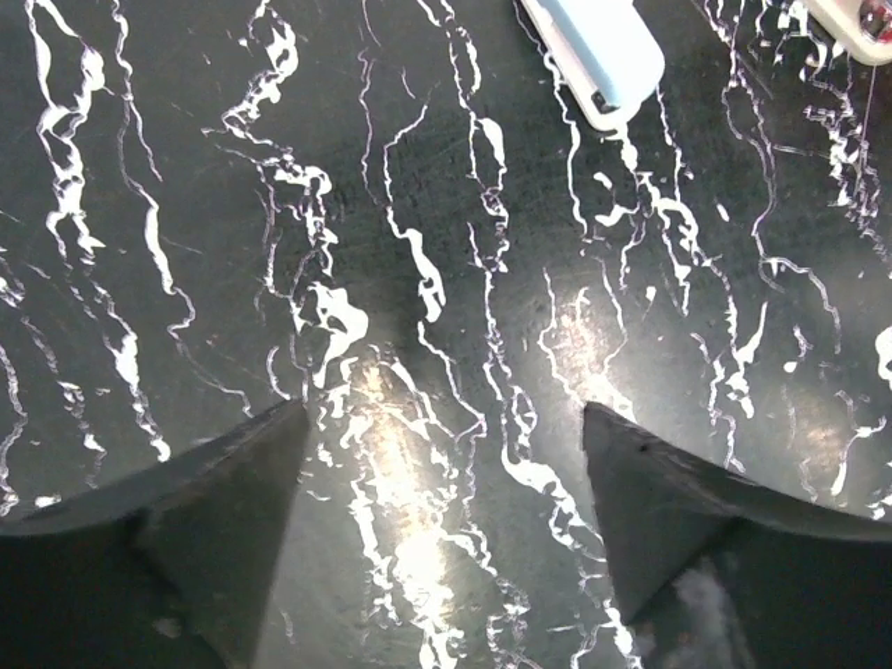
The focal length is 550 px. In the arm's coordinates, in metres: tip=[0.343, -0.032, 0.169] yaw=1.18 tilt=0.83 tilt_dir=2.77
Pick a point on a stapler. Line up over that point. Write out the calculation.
Stapler: at (600, 41)
Where the gripper would land: (447, 364)
Offset right in the image ≈ 0.069 m
Offset up in the image ≈ 0.155 m
Image right, in the arm's axes = (cos(yaw), sin(yaw)) = (cos(1.18), sin(1.18)) = (0.381, 0.925)
Image up, in the arm's axes = (-sin(yaw), cos(yaw)) = (-0.925, 0.381)
Move = offset right × image right + offset up × image up = 0.069 × (0.381, 0.925) + 0.155 × (-0.925, 0.381) = (-0.117, 0.123) m
Target = tip + move = (0.343, -0.032) + (-0.117, 0.123) = (0.226, 0.091) m
Length of the move = √((-0.117)² + 0.123²) = 0.170 m
Already lined up (within 0.02 m)? 0.170 ≥ 0.02, so no
